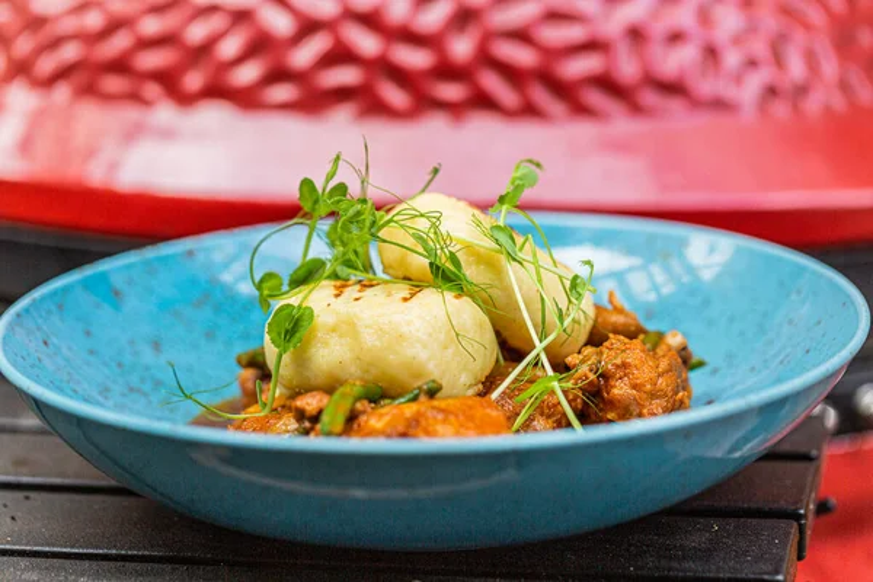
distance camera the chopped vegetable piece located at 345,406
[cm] It's roughly 46.5 centimeters from the lens.
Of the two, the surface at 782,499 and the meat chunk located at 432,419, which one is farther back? The surface at 782,499 is the more distant one.
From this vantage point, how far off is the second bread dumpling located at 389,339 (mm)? The second bread dumpling located at 389,339 sits about 491 millimeters away.
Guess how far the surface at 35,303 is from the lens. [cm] Somewhere near 55.3 centimeters.
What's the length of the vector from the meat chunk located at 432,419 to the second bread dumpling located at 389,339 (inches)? About 2.1 inches, straight-line.
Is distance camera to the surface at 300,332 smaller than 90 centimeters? Yes.
